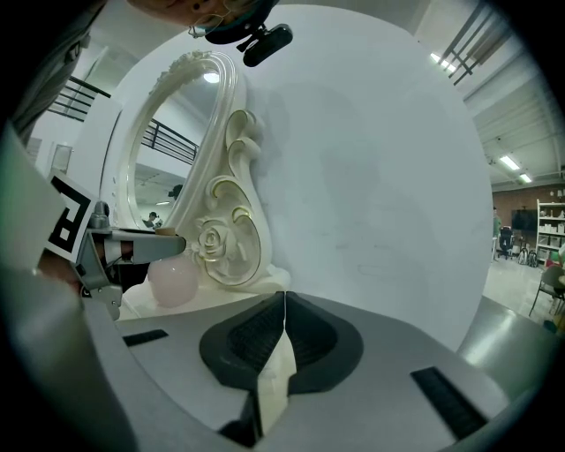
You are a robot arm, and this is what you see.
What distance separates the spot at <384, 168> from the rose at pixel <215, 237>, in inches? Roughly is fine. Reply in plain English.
As the crow flies, the spot at <384, 168> to the rose at pixel <215, 237> is 12 inches.

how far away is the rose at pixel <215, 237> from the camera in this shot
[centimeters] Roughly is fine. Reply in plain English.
Measured from the camera, the rose at pixel <215, 237> is 20 centimeters away.

